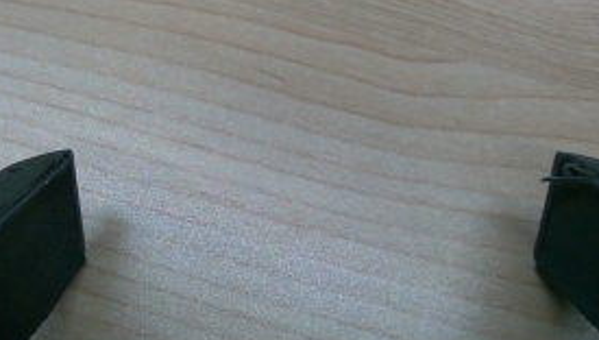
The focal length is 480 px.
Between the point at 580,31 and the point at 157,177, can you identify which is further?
the point at 580,31

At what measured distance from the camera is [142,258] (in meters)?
0.095

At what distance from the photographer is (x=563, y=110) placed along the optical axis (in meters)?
0.114

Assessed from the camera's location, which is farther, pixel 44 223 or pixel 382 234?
pixel 382 234

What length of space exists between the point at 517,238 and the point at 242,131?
6.2 centimetres

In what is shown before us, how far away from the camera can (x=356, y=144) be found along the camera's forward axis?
10.8 centimetres

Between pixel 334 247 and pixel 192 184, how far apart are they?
0.108 ft

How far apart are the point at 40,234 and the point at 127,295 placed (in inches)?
1.12

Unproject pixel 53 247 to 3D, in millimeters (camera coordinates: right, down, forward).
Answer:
(-39, 12, 72)

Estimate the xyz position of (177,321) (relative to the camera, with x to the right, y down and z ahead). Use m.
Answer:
(-0.023, 0.029, 0.091)

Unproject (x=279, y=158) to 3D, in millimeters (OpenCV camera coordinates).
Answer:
(-5, -3, 105)

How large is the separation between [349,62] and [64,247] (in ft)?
0.249

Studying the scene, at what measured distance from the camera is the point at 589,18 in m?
0.126

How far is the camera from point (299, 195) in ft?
0.335

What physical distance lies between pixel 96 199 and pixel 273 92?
0.152 ft

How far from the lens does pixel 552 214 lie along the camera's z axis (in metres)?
0.084

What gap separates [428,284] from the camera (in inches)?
3.82

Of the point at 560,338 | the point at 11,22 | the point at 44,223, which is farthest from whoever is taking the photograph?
the point at 11,22

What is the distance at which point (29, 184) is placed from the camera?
6.8cm

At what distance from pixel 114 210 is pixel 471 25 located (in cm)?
9.8

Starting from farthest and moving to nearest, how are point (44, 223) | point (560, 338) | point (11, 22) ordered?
point (11, 22), point (560, 338), point (44, 223)

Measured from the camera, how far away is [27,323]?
2.65 inches

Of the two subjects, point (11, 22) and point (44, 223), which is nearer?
point (44, 223)
